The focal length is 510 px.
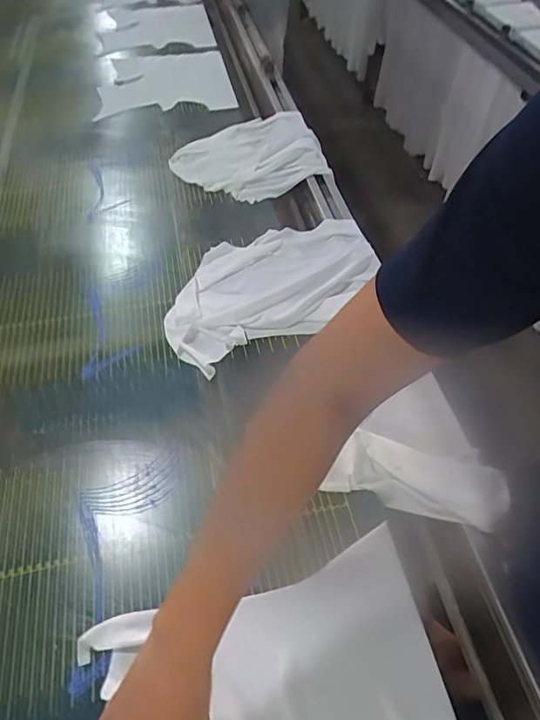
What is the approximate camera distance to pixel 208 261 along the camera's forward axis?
0.883m

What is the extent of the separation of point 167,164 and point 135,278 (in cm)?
31.4

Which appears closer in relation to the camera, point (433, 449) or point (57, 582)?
point (57, 582)

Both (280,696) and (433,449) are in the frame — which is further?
(433,449)

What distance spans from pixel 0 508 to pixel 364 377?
50.0 cm

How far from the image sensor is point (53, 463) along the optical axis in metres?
0.661

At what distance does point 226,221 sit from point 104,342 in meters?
0.345

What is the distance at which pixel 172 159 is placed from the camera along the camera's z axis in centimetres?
105.4

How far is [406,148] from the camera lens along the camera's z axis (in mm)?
2350

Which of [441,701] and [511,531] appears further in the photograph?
[511,531]

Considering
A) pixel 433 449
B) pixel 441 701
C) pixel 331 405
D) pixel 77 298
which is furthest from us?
pixel 77 298

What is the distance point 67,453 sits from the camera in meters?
0.670

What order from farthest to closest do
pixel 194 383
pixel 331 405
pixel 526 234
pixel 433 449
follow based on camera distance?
pixel 194 383 → pixel 433 449 → pixel 331 405 → pixel 526 234

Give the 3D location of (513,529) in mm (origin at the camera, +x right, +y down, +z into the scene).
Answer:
(256, 178, 541)

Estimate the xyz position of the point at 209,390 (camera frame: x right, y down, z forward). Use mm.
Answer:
(-86, 43, 729)

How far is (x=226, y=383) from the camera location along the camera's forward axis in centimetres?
73.3

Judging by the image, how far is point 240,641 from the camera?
0.514 m

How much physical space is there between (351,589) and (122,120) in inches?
43.67

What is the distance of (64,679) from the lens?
19.95 inches

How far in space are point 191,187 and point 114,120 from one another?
0.319 meters

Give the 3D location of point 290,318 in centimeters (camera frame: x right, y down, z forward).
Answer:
(3.2, -6.4, 79.7)

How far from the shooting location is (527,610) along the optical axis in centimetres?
51.8

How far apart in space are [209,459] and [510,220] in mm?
484
